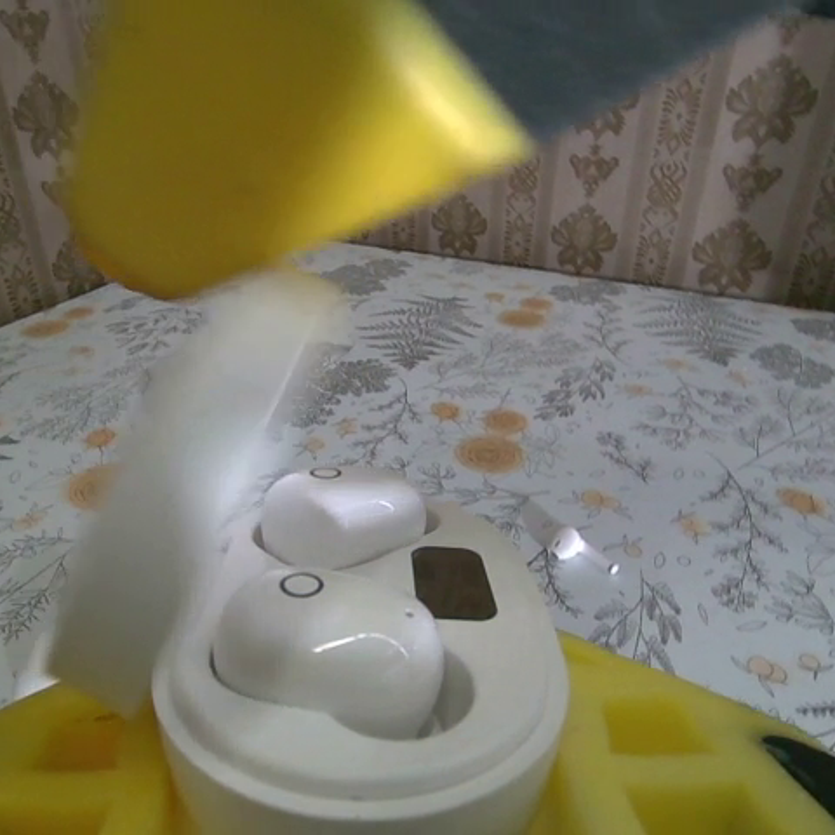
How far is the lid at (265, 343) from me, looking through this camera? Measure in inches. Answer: 2
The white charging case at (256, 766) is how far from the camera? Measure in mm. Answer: 51
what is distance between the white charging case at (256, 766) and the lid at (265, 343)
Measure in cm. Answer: 3
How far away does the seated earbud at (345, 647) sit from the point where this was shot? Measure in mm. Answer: 58
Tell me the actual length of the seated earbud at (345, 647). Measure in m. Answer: 0.02
